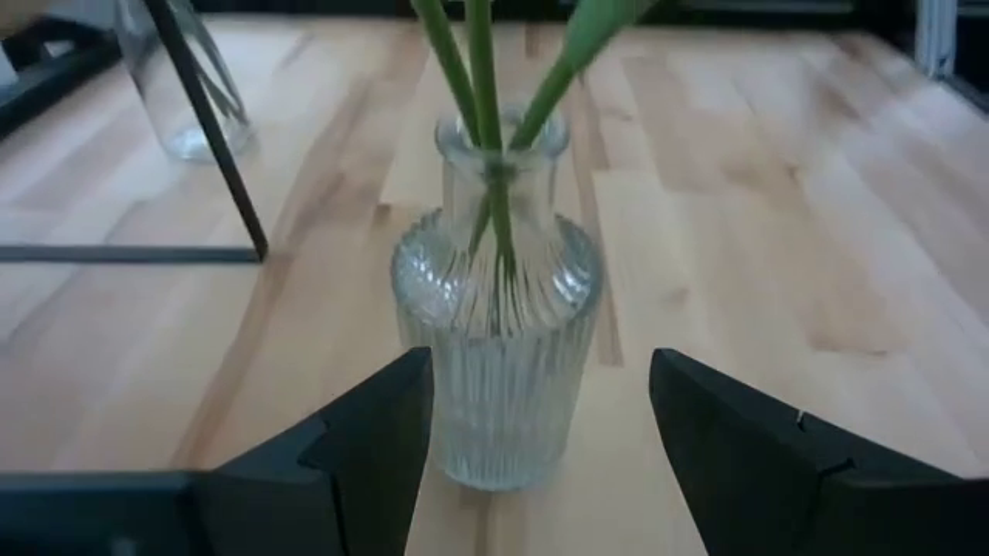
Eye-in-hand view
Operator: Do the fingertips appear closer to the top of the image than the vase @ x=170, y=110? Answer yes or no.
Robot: No
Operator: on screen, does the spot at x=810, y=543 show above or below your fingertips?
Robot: Below
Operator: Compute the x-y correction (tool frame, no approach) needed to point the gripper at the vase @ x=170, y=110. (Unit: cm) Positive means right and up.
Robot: -22.2, 5.0
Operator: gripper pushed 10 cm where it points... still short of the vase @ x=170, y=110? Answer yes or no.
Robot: Yes
